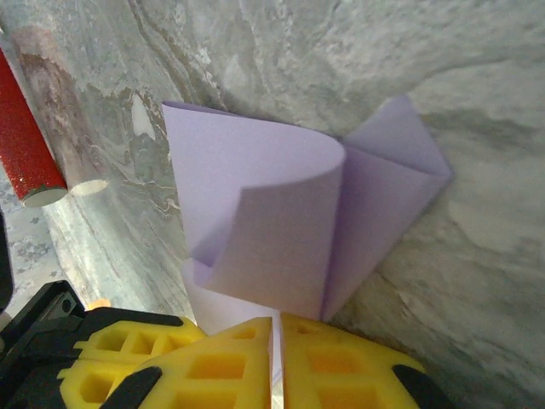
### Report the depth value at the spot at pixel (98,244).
Around 0.283 m

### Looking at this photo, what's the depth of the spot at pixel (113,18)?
Around 0.128 m

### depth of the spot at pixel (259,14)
Around 0.072 m

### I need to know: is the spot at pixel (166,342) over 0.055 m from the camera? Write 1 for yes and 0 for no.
1

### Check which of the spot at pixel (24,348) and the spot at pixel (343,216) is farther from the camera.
The spot at pixel (24,348)

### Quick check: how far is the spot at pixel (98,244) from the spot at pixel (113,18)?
Around 0.207 m

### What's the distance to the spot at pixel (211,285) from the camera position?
Around 0.120 m

